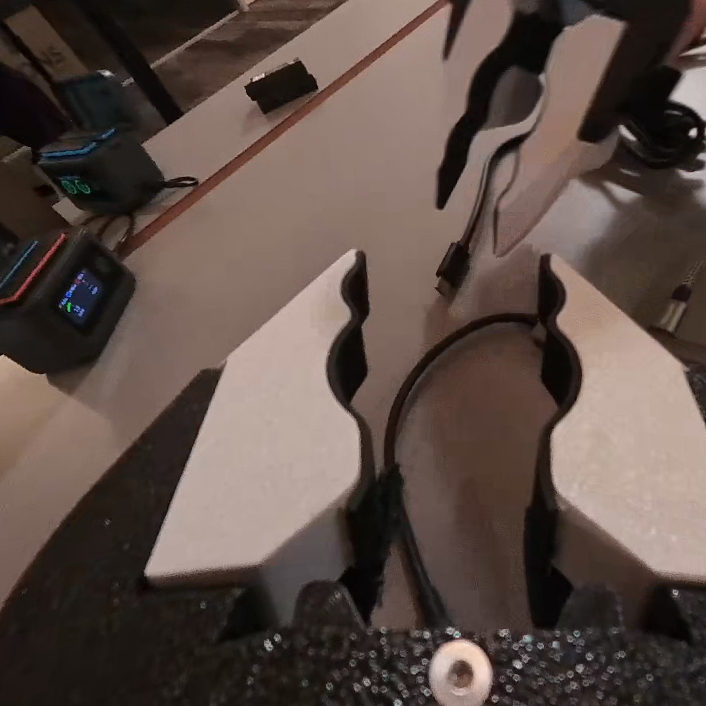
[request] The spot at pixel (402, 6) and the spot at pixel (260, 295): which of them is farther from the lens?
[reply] The spot at pixel (402, 6).
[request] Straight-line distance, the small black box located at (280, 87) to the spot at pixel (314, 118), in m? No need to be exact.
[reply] ~0.06 m.
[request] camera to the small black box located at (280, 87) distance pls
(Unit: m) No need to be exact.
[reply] ~0.48 m.
